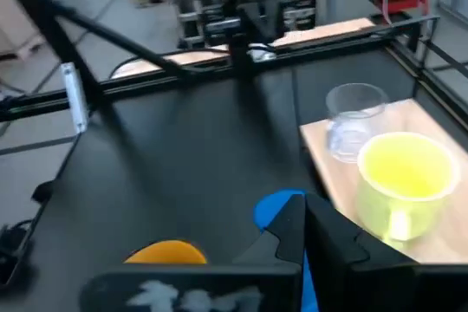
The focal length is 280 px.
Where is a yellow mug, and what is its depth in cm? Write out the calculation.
Location: (407, 165)
Endpoints: (407, 239), (409, 133)
Size in pixels = √((409 - 407)² + (239 - 133)²) = 106 px
Real size ≈ 10.8 cm
Depth = focal length · real size / size in pixels = 280 · 10.8 / 106 = 28.5 cm
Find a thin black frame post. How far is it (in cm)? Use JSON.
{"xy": [57, 42], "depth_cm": 58.3}
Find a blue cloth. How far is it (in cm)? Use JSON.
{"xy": [270, 204], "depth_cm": 40.7}
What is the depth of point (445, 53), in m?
2.142
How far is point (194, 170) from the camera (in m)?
0.488
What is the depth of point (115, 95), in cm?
69.0
